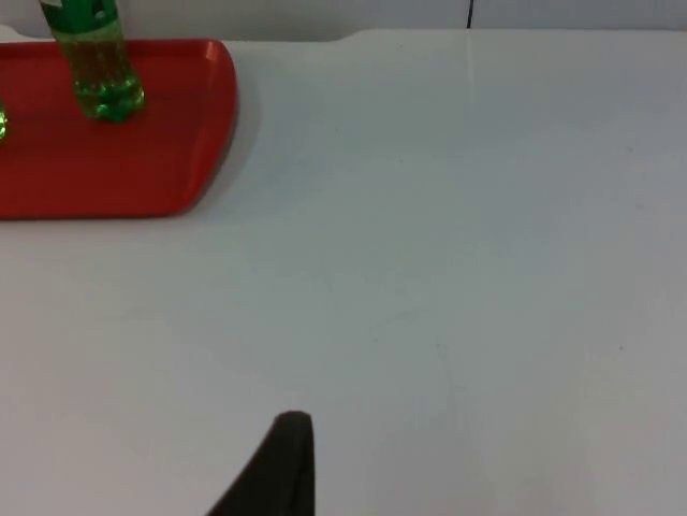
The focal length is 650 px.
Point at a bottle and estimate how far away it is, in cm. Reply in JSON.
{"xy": [84, 26], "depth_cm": 55.0}
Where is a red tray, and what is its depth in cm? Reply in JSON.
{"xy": [70, 166], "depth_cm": 58.9}
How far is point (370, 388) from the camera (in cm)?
44.2
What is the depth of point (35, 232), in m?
0.54
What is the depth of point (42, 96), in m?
0.66
